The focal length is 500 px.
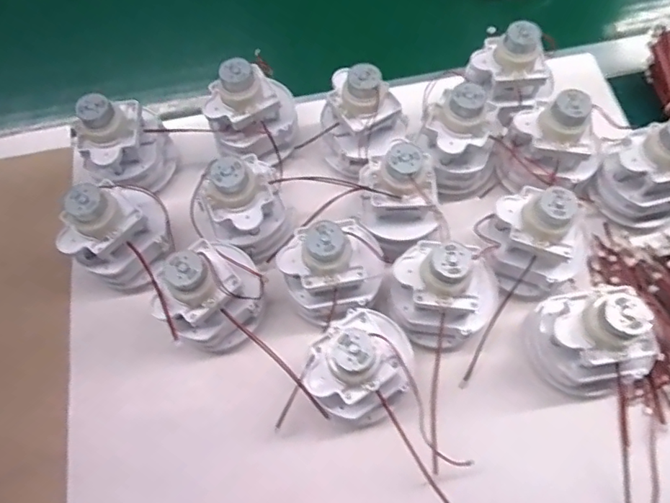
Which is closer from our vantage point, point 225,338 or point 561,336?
point 561,336

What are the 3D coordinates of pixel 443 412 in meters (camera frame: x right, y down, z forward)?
(0.076, 0.112, 0.345)

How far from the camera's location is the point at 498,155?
16.06 inches

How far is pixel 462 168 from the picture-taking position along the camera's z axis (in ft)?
1.23

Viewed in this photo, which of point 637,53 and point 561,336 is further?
point 637,53

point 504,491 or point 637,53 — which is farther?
point 637,53

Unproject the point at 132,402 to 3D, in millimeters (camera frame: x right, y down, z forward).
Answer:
(-148, 110, 363)

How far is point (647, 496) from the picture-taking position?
1.045 feet

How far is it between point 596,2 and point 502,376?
0.97 meters

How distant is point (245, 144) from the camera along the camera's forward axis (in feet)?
1.29

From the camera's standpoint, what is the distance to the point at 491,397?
1.151ft

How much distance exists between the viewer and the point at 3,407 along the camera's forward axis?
41.1cm

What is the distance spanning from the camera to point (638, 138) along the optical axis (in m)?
0.35

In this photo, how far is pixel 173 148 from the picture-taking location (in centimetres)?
42.5

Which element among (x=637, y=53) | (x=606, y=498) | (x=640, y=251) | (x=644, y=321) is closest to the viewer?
(x=644, y=321)

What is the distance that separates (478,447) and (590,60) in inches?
14.04

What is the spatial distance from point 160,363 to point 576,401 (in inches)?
11.78

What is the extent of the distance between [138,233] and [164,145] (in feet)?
0.31

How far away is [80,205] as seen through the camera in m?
0.32

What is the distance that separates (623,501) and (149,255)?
0.36 m

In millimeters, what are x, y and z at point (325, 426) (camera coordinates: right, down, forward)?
(-6, 121, 343)

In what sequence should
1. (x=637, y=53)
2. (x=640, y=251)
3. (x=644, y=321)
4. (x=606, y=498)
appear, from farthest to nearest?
(x=637, y=53), (x=640, y=251), (x=606, y=498), (x=644, y=321)

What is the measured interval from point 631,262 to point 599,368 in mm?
104
